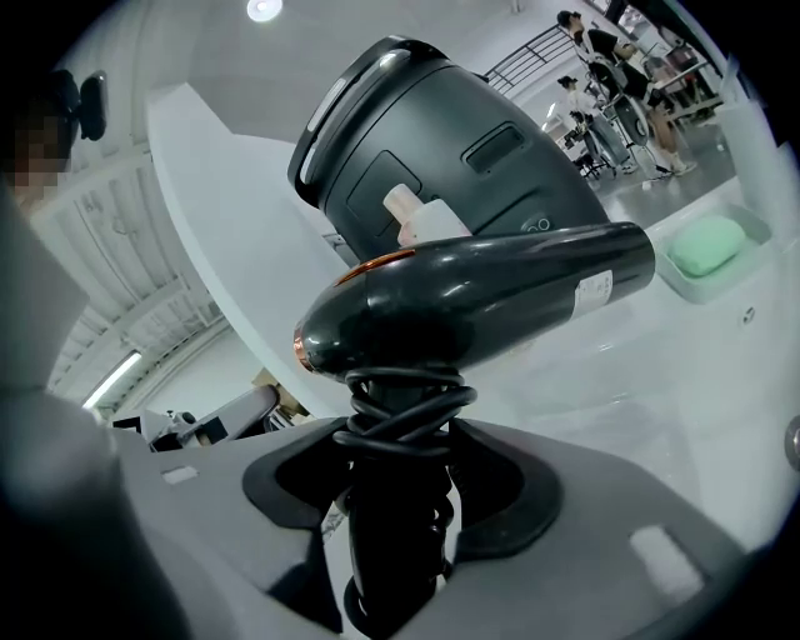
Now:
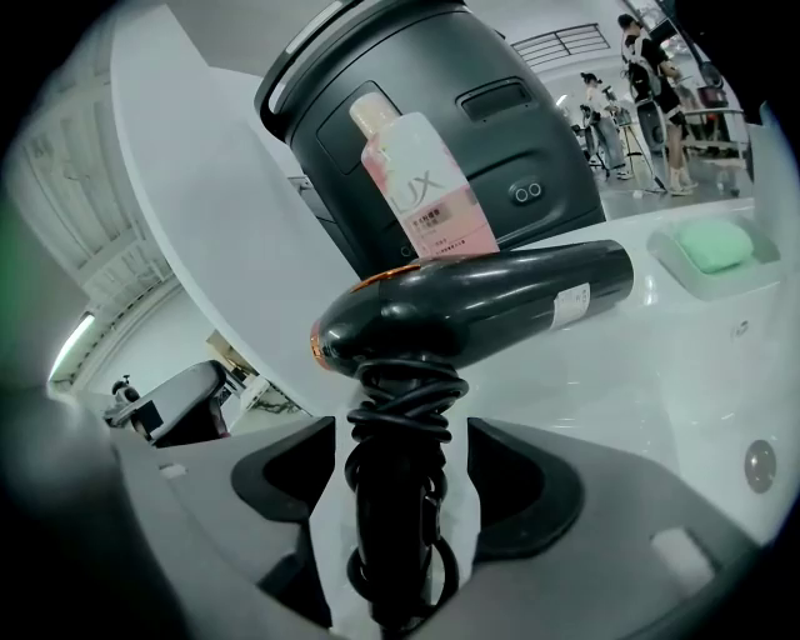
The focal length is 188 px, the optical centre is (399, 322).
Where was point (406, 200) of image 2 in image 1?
hidden
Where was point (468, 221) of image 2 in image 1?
hidden
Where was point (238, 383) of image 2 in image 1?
[286, 420]
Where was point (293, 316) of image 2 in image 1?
hidden
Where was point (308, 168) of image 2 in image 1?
[341, 229]
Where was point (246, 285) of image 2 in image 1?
hidden
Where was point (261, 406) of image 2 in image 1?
hidden
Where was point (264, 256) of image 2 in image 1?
hidden
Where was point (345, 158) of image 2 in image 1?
[374, 221]
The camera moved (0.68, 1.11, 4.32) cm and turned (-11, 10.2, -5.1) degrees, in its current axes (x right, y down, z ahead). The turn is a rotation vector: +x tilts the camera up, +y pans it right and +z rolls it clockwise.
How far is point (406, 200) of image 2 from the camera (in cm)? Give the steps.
Same point in image 1: hidden, so can't triangulate
Depth: about 13.6 cm
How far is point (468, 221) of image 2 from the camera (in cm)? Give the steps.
Same point in image 1: hidden, so can't triangulate
Depth: about 13.4 cm
